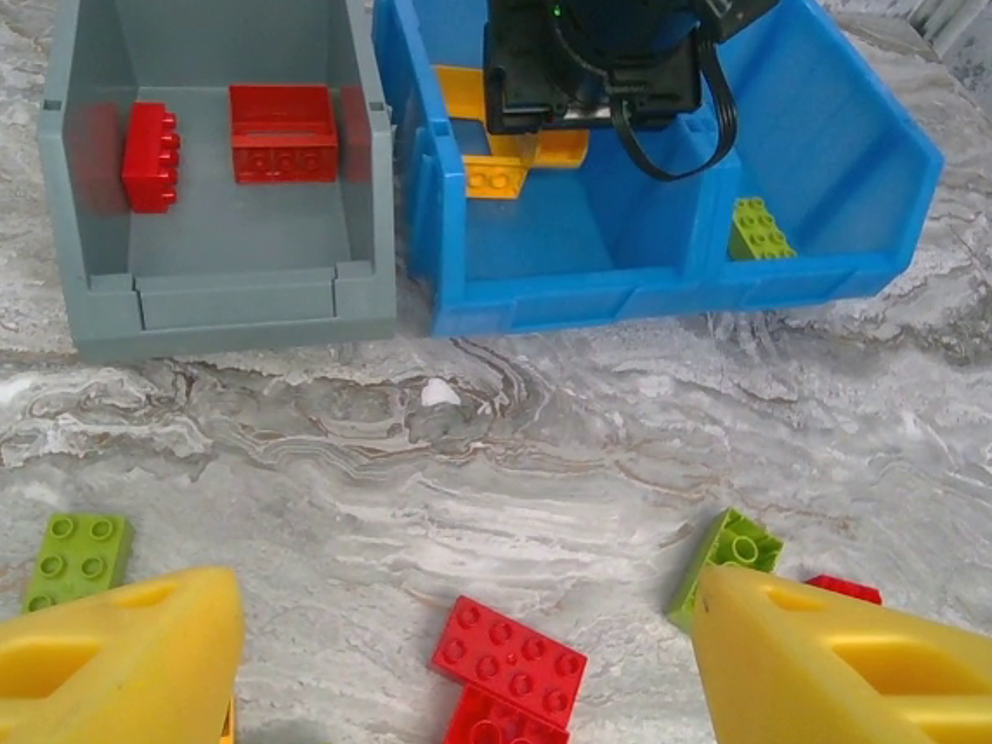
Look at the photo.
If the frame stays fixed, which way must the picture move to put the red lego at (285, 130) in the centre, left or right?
Right.
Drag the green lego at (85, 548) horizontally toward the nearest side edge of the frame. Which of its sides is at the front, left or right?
Left.
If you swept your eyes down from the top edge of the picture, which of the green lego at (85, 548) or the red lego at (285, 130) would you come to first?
The red lego.
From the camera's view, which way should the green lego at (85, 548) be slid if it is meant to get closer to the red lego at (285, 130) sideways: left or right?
Right.
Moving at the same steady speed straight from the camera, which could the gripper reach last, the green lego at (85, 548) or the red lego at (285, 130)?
The red lego.
